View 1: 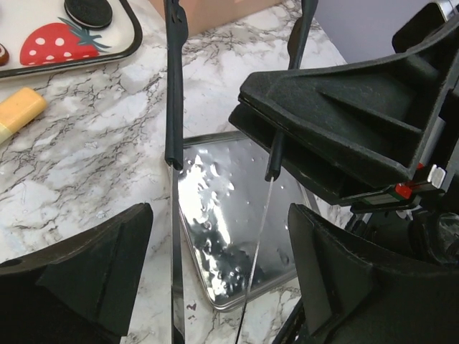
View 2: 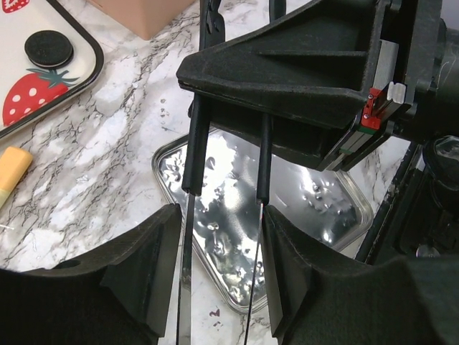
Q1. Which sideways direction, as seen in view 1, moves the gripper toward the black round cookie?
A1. Left.

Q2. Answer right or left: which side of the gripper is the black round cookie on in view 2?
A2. Left.

